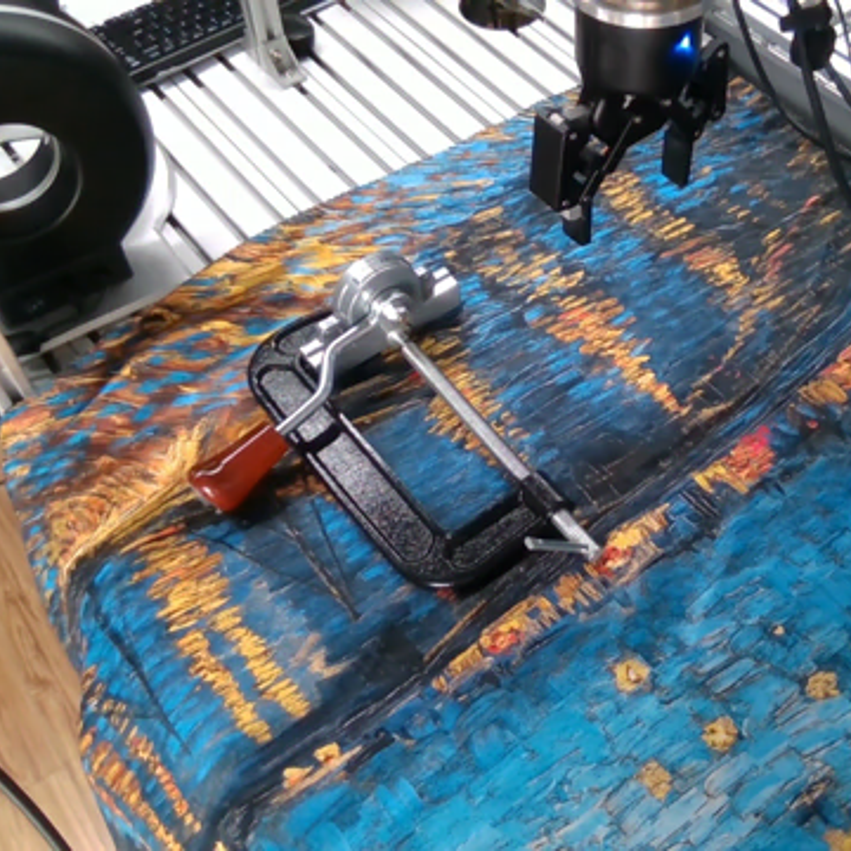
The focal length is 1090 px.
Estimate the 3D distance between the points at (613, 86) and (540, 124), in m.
0.05
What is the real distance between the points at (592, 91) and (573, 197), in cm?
7.0
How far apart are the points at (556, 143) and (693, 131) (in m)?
0.12
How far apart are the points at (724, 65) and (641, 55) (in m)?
0.10
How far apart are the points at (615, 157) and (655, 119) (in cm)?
3.9
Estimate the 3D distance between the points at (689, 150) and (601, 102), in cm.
10.7
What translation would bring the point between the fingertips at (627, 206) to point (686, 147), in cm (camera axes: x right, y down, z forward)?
3.9, -3.7, -1.2
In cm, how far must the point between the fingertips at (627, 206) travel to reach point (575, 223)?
5.5
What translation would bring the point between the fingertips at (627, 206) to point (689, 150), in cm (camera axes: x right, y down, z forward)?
4.1, -3.6, -1.2
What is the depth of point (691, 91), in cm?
72.4
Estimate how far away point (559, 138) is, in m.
0.64
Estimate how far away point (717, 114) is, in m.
0.72
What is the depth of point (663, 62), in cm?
61.6
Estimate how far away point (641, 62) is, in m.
0.61
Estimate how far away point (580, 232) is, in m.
0.71
